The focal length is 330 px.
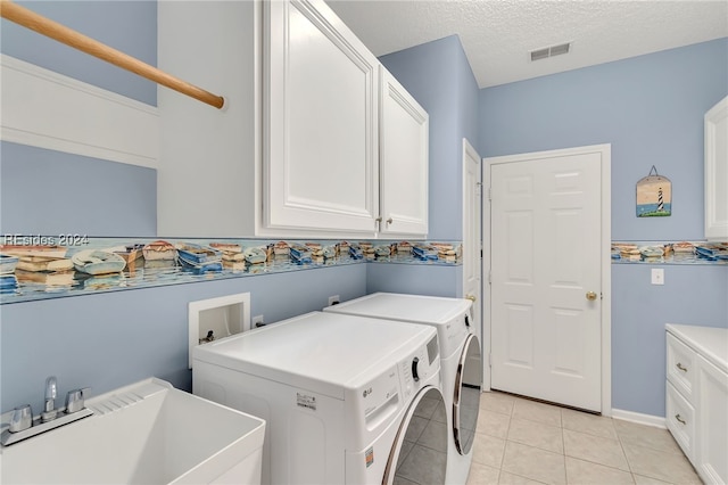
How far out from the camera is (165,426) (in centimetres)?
100

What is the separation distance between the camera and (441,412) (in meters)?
1.36

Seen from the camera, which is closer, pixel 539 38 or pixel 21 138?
pixel 21 138

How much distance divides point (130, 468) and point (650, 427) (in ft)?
10.4

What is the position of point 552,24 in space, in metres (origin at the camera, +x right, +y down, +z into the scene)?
(1.19, -1.38, 2.11)

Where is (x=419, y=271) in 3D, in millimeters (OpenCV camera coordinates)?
(381, 200, 2303)

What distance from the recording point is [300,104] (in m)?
1.04

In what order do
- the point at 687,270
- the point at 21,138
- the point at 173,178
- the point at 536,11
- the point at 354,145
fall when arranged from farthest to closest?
the point at 687,270 > the point at 536,11 > the point at 354,145 > the point at 173,178 > the point at 21,138

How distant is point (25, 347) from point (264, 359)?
0.58m

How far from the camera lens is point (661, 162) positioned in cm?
242

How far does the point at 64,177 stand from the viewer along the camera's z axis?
90 cm

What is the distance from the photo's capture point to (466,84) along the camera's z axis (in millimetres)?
2494

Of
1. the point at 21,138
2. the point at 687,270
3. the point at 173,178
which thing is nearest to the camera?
the point at 21,138

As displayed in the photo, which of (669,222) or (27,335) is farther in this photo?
(669,222)

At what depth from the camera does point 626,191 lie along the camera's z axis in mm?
2516

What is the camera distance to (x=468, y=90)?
2.54m

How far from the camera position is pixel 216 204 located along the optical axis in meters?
0.97

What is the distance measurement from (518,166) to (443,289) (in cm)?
141

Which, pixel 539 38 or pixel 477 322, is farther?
pixel 477 322

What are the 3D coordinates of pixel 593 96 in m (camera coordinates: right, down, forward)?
(1.80, -1.15, 2.62)

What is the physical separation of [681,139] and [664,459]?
2.13 meters

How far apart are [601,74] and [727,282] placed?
1.72 m

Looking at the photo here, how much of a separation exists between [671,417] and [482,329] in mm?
1328
